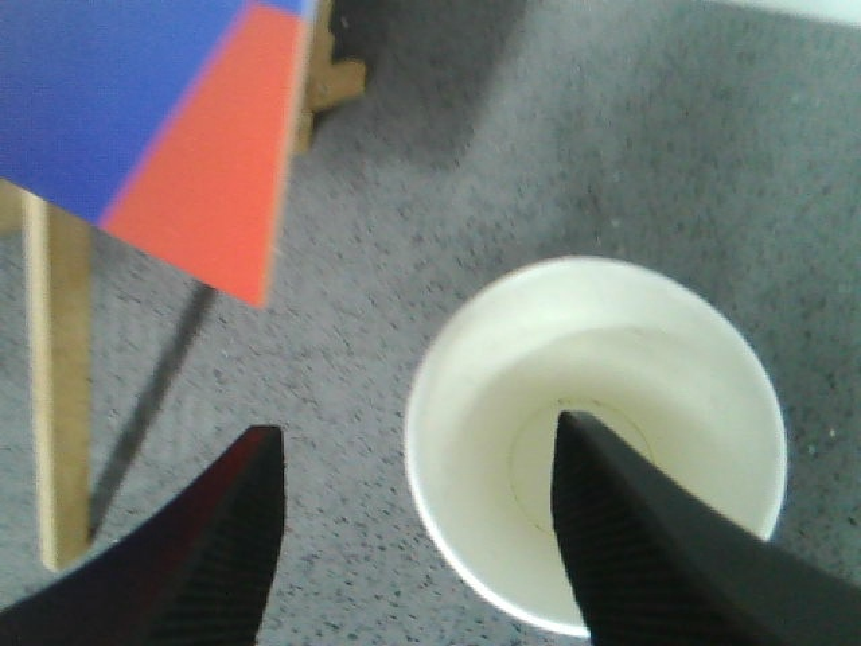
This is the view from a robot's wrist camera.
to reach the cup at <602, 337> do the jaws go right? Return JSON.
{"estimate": true}
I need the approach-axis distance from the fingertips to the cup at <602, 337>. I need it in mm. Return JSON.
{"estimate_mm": 74}
